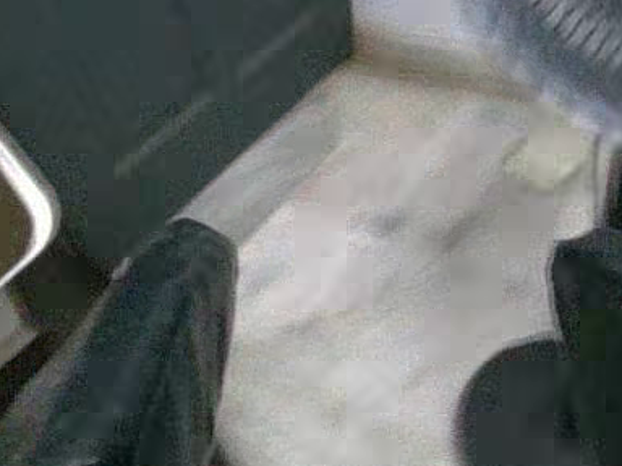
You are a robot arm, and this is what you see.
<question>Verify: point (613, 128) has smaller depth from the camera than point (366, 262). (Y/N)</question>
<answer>Y</answer>
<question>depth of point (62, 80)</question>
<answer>approx. 92.8 cm</answer>
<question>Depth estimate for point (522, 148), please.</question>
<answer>approx. 114.7 cm</answer>
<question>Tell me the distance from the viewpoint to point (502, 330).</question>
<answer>approx. 89.7 cm</answer>
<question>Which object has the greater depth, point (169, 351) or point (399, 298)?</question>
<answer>point (399, 298)</answer>
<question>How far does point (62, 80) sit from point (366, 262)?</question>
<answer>approx. 52.0 cm</answer>
